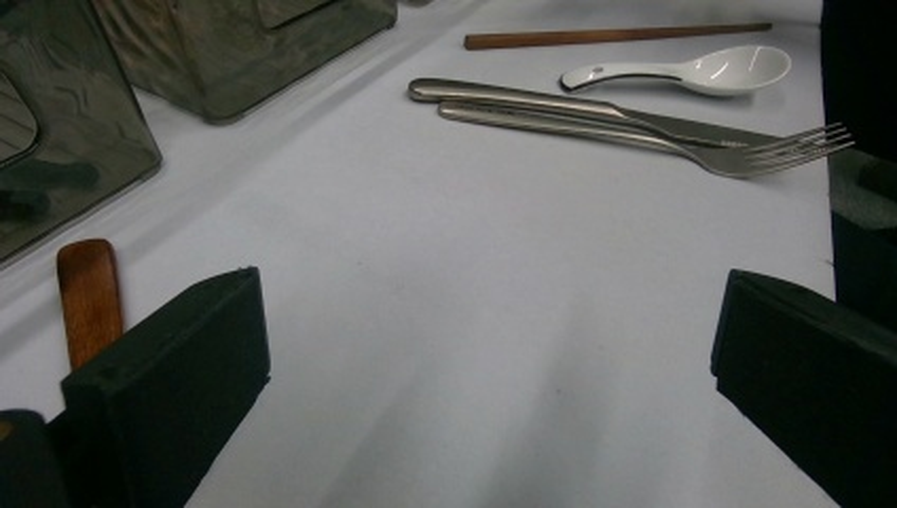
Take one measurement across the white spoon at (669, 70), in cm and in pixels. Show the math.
True span ≈ 12.4 cm
Edges: (572, 70), (788, 70)
Span in the image = 788 - 572 = 216 px
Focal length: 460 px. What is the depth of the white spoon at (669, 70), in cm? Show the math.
Depth = focal length × true span / span in the image = 460 × 12.4 / 216 = 26.4 cm
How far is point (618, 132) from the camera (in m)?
0.234
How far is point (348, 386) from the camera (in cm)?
13.9
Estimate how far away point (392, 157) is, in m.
0.212
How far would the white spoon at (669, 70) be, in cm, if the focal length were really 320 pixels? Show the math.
Depth = focal length × true span / span in the image = 320 × 12.4 / 216 = 18.4 cm
